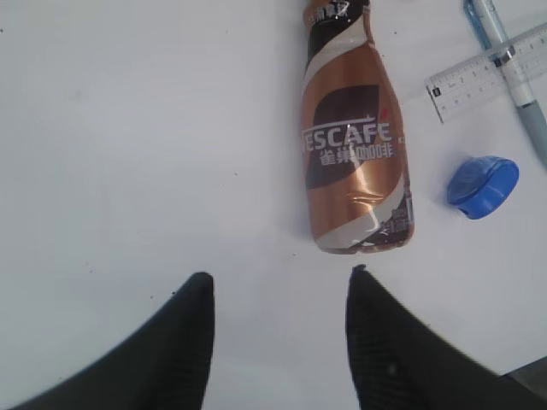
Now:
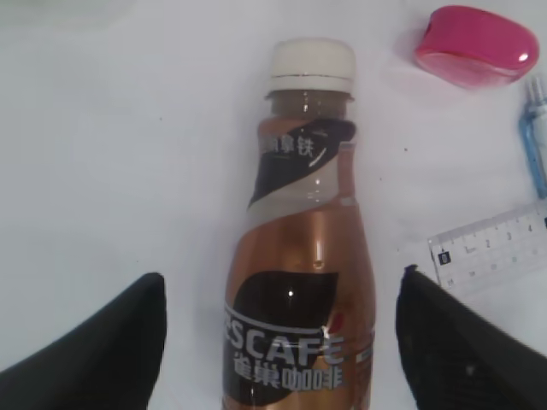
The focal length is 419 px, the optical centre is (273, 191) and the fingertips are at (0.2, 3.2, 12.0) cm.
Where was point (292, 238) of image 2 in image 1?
[345, 67]
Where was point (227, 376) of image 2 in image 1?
[310, 177]
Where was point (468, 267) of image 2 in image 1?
[453, 97]
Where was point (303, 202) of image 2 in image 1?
[348, 45]
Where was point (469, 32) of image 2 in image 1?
out of view
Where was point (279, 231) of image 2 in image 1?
[336, 65]
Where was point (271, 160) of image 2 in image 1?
[320, 26]
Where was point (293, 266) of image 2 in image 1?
[350, 83]
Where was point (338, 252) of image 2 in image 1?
[375, 73]
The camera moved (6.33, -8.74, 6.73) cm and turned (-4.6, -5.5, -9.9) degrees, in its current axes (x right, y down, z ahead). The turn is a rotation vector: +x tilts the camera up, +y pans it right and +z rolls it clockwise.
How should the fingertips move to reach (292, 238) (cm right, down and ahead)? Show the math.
Same point in image 1: (345, 67)
Lens distortion: small
Corrected for the turn = (345, 67) rotated by (4.6, 5.5, 9.9) degrees = (414, 45)
Disparity in y = 45 - 238 = -193 px
Pixels from centre = 45 - 191 = -146 px
Depth = (focal length * move down - pixels from centre * move ahead) / disparity = (419 * (-8.74) - (-146) * 6.73) / (-193) = (-3662.06 - (-982.58)) / (-193) = -2679.48 / (-193) = 13.9 cm
Right of the camera = (x - centre x) * depth / focal length = (292 - 273) * 13.9 / 419 = 0.6 cm
Down from the camera = (y - centre y) * depth / focal length = (238 - 191) * 13.9 / 419 = 1.6 cm
Offset = (right, down, depth) - fingertips = (0.6, 1.6, 13.9) - (0.2, 3.2, 12.0) = (0.4, -1.6, 1.9) cm
Between the fingers? no
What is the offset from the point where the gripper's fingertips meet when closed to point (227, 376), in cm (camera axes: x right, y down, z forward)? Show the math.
Same point in image 1: (310, 177)
Lens distortion: small
Corrected for the turn = (310, 177) rotated by (4.6, 5.5, 9.9) degrees = (356, 153)
Disparity in y = 153 - 376 = -223 px
Pixels from centre = 153 - 191 = -38 px
Depth = (focal length * move down - pixels from centre * move ahead) / disparity = (419 * (-8.74) - (-38) * 6.73) / (-223) = (-3662.06 - (-255.74)) / (-223) = -3406.32 / (-223) = 15.3 cm
Right of the camera = (x - centre x) * depth / focal length = (227 - 273) * 15.3 / 419 = -1.7 cm
Down from the camera = (y - centre y) * depth / focal length = (376 - 191) * 15.3 / 419 = 6.8 cm
Offset = (right, down, depth) - fingertips = (-1.7, 6.8, 15.3) - (0.2, 3.2, 12.0) = (-1.9, 3.6, 3.3) cm
Between the fingers? no
